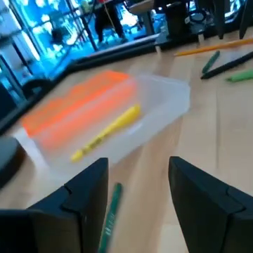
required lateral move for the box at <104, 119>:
Left.
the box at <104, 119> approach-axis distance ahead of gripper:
0.270 m.
